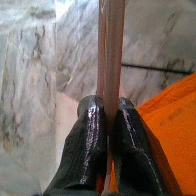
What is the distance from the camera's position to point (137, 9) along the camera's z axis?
97.2 centimetres

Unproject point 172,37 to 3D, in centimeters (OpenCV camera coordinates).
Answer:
(39.1, -31.8, 90.4)

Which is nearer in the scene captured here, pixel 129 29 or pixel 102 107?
pixel 102 107

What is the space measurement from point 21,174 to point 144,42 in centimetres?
89.0

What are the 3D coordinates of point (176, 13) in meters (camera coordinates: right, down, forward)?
(0.429, -0.464, 0.944)

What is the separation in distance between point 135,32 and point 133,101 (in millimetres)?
394

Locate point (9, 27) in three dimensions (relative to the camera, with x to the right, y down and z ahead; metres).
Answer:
(-0.563, -0.449, 1.022)

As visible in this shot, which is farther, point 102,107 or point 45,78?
point 45,78

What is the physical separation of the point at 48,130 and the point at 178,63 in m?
0.727

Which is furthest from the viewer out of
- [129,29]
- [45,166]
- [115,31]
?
[129,29]

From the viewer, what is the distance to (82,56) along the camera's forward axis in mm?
907

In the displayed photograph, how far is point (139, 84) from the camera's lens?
0.837 metres

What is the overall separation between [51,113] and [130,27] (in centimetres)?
63.3

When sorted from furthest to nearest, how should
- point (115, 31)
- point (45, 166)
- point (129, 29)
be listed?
point (129, 29), point (45, 166), point (115, 31)

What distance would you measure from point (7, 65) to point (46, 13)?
413 mm

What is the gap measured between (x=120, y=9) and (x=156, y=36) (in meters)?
0.946

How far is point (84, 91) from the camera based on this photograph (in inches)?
33.05

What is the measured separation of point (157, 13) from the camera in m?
0.953

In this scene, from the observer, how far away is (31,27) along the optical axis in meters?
1.004

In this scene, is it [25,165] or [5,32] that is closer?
[25,165]

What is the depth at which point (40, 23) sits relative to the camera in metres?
1.010

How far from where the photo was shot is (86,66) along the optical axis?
0.884 m

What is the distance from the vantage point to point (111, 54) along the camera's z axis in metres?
0.071
